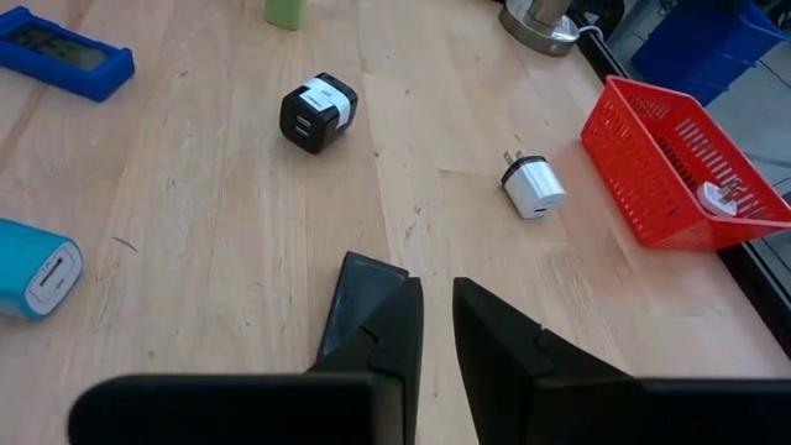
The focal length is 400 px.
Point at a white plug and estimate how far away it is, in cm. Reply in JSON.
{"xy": [533, 186], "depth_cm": 26.9}
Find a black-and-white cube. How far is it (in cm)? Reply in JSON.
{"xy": [318, 111], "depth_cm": 23.4}
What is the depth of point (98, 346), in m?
0.158
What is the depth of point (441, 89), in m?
0.347
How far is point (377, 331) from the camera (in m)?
0.072
